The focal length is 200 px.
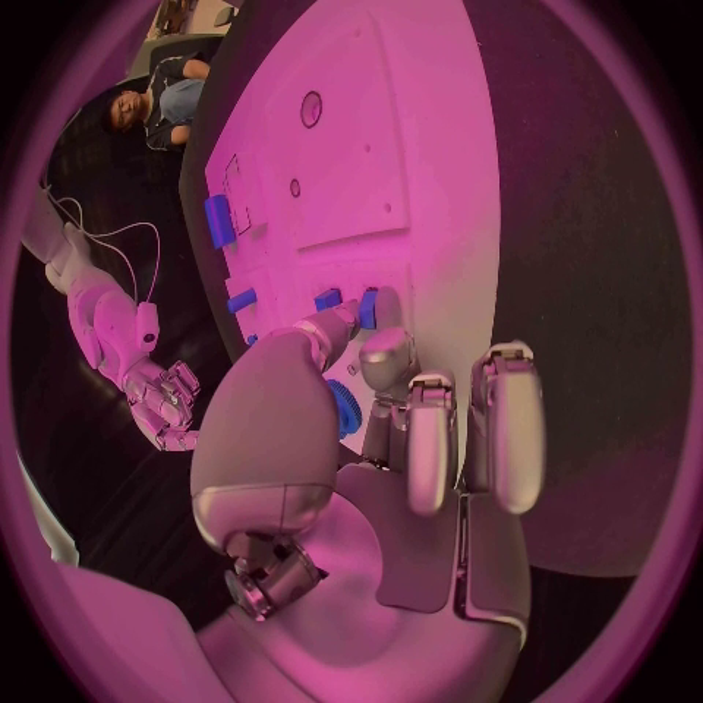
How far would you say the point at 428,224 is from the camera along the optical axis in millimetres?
100

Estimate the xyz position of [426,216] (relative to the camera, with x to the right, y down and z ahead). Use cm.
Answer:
(4.0, -6.2, 9.8)

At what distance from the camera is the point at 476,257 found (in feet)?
0.301

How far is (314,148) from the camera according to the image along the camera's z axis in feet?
0.363

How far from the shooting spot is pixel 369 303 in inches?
4.96

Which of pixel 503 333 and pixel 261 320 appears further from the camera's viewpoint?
pixel 261 320

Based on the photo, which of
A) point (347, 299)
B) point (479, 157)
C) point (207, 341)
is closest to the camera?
point (479, 157)

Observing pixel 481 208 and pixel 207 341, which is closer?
pixel 481 208

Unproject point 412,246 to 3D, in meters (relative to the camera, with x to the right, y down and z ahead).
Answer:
(0.034, -0.051, 0.111)

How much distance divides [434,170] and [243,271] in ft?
0.872

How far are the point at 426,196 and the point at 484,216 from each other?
32mm

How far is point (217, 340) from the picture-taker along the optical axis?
3.167 ft

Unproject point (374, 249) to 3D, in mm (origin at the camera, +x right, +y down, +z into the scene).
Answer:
(12, -55, 126)

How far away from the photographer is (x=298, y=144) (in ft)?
0.381

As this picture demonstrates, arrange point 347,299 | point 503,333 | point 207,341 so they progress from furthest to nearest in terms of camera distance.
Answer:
point 207,341 → point 347,299 → point 503,333

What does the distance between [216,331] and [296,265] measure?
3.445 feet

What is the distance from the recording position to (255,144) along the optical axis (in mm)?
141

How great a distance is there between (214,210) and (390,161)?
238 millimetres

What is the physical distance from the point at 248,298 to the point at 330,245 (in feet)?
0.472

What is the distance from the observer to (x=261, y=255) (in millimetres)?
210

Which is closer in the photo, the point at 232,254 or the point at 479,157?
the point at 479,157

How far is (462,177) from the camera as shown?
0.078 m

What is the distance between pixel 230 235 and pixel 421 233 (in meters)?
0.248
